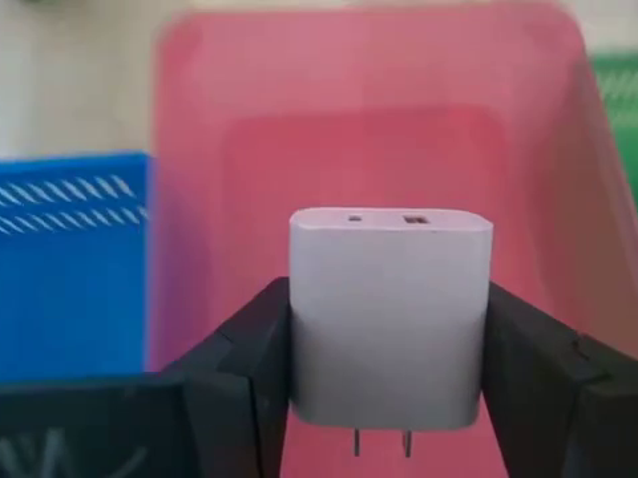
Assess if the pink bin seen at [368, 148] is at a larger distance from the camera than the white charger seen at [391, 316]. (Y/N)
Answer: Y
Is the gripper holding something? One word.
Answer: Yes
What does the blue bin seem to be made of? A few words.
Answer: Plastic
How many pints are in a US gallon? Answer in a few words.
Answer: 8 pints
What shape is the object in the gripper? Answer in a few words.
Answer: A rounded block
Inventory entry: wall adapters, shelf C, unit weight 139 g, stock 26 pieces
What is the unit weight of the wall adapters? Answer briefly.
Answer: 139 g
